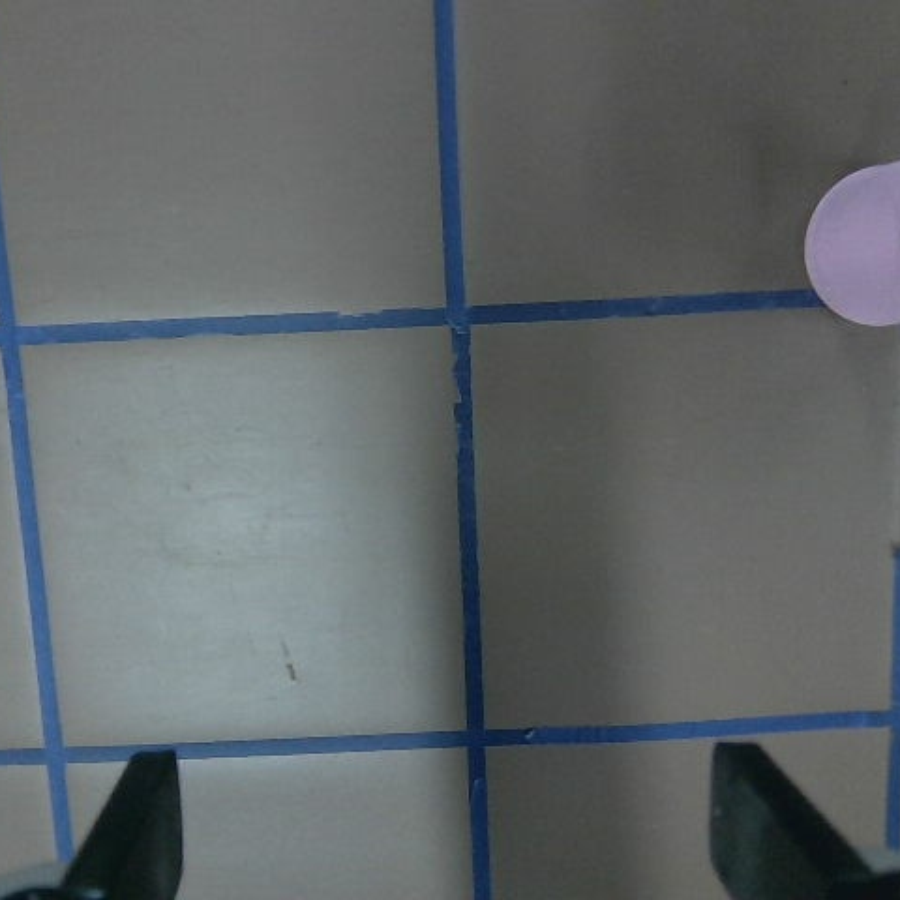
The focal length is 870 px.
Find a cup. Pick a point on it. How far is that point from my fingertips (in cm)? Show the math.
Where the fingertips would meet: at (440, 765), depth ≈ 16.0 cm
Cup: at (885, 254), depth ≈ 38.2 cm
Forward = object depth - fingertip depth = 38.2 - 16.0 = 22.2 cm
Right of the fingertips ≈ 21.3 cm
Down from the fingertips ≈ -14.5 cm
Straight-line distance = sqrt(forward^2 + right^2 + down^2) = sqrt(22.2^2 + 21.3^2 + (-14.5)^2) = 34.0 cm
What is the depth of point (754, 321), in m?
0.462
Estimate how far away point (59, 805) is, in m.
0.505
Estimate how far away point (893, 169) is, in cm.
39.5
